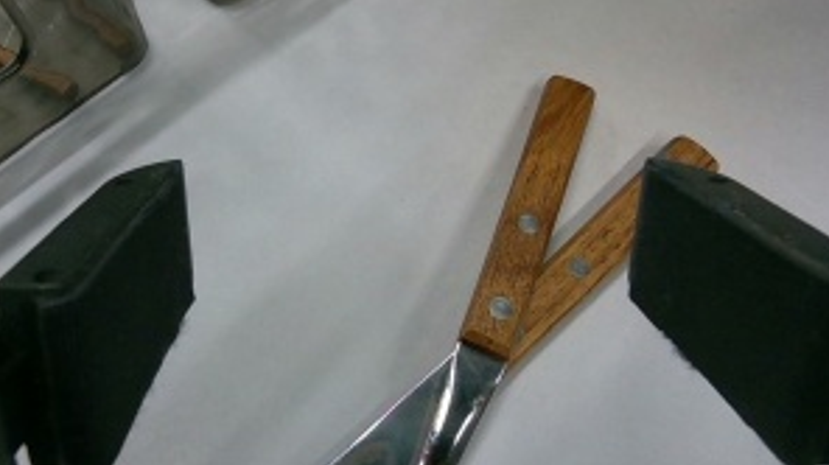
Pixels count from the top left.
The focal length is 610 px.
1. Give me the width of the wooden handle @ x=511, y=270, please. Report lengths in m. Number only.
0.014
